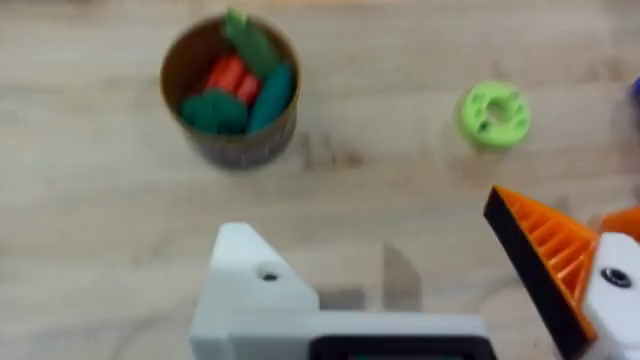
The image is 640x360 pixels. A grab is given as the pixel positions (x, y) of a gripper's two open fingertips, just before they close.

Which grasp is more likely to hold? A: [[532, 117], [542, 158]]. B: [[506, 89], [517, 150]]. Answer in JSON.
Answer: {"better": "B", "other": "misses"}

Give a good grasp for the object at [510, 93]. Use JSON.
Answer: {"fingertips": [[453, 89], [496, 119]]}

